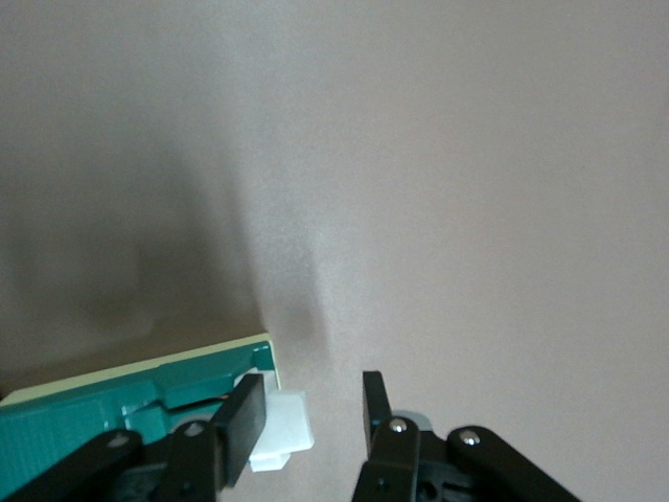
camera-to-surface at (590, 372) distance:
0.27 m
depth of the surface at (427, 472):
0.10 m
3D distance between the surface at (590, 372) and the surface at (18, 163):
0.35 m
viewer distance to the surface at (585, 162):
0.26 m
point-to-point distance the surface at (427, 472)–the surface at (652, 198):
0.28 m
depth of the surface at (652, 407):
0.28 m
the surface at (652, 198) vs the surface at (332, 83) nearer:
the surface at (332, 83)
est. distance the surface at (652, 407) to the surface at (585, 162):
0.18 m
